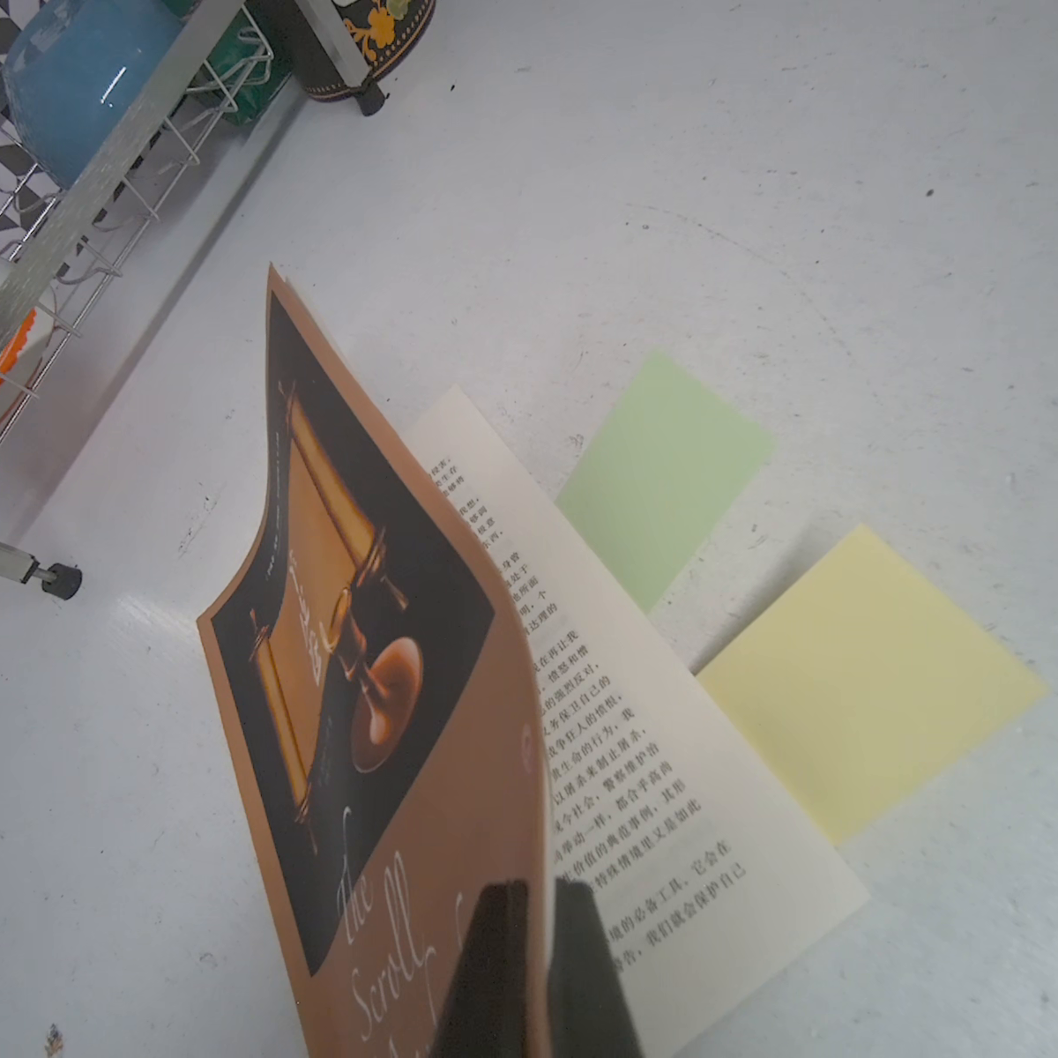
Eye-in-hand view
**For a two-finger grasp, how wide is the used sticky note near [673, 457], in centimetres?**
6.5 cm

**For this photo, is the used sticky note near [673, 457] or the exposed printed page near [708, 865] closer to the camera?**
the exposed printed page

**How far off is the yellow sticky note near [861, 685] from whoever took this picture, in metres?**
0.155 m

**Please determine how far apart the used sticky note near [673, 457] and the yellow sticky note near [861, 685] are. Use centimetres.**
8.4 cm

